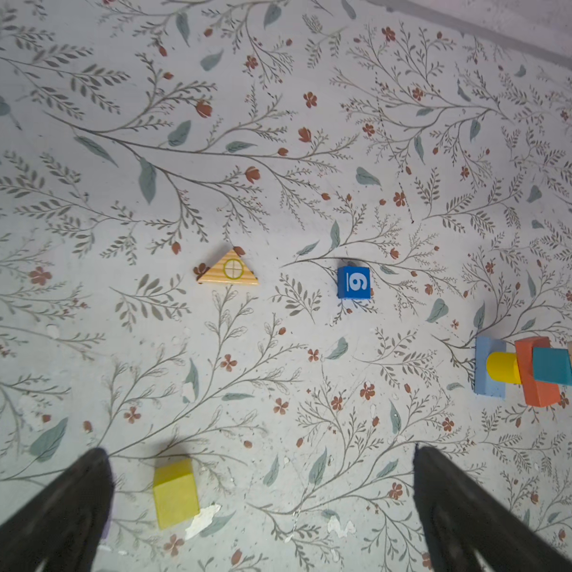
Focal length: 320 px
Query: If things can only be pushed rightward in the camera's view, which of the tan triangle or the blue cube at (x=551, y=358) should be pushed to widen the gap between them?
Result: the blue cube
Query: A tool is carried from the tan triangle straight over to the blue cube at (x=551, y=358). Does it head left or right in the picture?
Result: right
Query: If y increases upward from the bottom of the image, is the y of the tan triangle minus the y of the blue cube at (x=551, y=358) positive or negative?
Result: positive
